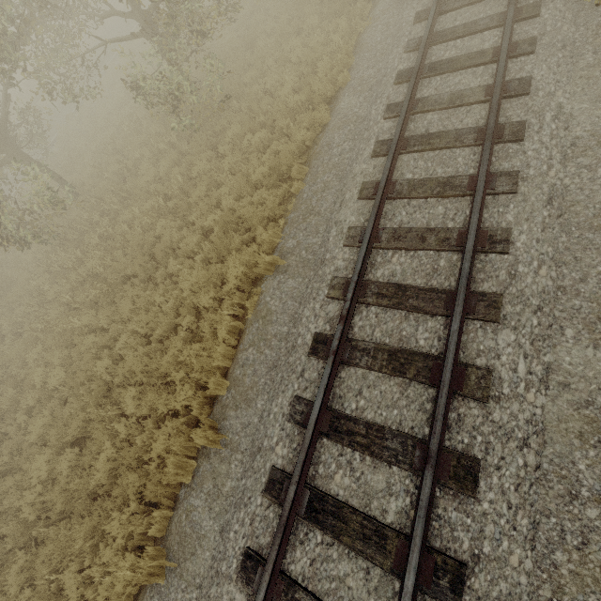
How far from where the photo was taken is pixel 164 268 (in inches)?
344

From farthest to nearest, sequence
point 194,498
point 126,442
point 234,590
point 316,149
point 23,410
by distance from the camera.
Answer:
point 23,410 > point 316,149 > point 126,442 > point 194,498 > point 234,590

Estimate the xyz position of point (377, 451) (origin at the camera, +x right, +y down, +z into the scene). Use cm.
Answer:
(99, 193, 386)

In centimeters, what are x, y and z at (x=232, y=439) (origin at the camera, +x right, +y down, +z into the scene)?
(-114, 233, 502)

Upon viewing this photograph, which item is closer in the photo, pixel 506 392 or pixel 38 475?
pixel 506 392

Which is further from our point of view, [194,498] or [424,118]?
[424,118]

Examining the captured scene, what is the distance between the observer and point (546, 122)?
4781 millimetres

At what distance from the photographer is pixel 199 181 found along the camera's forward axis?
9.53m

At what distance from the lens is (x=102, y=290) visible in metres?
8.60

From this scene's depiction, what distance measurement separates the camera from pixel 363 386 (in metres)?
4.31

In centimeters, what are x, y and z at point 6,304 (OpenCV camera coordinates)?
(-1154, 17, 1178)

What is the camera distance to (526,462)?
3.32m

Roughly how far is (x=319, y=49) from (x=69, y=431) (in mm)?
12153

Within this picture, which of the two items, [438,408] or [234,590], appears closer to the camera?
[438,408]

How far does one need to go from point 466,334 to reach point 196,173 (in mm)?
8635

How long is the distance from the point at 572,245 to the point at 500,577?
403cm

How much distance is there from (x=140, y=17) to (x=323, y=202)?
9.85 meters

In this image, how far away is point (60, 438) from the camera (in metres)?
6.82

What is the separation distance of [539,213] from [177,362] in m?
6.99

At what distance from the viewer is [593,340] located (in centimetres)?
355

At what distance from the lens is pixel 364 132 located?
256 inches

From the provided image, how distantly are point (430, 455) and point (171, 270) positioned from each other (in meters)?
7.40

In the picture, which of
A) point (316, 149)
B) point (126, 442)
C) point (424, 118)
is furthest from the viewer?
point (316, 149)
